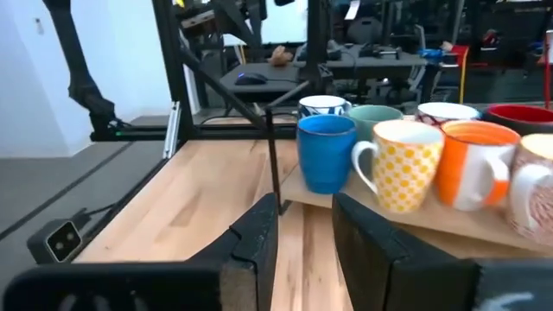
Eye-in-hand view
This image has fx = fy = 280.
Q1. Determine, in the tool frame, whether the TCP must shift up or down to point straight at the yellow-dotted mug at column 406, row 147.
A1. down

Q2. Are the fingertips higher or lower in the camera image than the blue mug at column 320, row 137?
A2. lower

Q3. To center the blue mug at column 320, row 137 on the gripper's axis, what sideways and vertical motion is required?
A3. right: 39 mm, down: 51 mm

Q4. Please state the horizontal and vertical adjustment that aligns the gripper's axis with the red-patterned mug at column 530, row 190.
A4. right: 240 mm, down: 75 mm

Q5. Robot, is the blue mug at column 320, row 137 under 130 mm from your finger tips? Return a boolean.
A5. false

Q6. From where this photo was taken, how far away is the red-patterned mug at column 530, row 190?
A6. 280 mm

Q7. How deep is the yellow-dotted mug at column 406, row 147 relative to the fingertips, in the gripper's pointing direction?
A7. 211 mm

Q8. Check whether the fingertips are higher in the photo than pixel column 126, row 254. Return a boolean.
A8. true

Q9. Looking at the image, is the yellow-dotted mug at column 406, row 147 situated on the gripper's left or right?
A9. right

